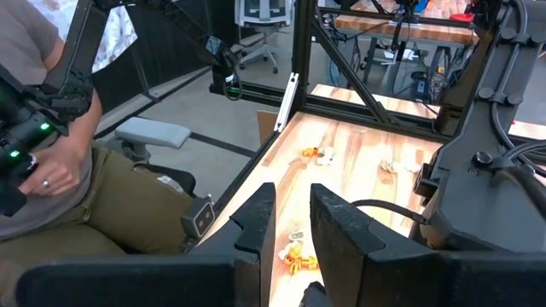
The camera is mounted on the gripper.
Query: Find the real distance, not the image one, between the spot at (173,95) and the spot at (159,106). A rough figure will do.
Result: 0.20 metres
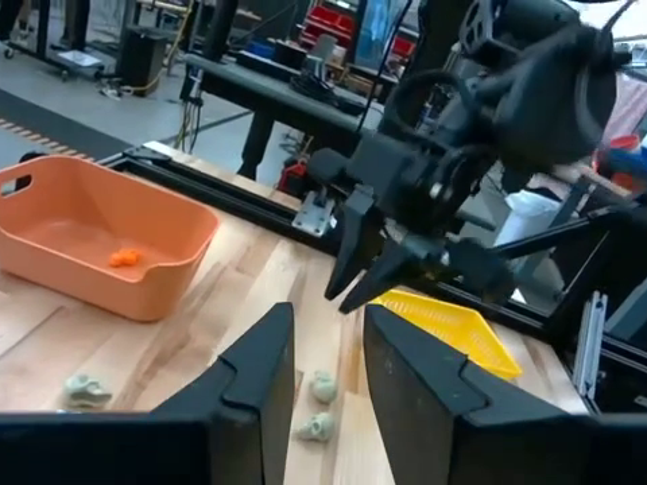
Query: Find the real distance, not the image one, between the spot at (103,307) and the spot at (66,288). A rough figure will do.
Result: 0.04 metres
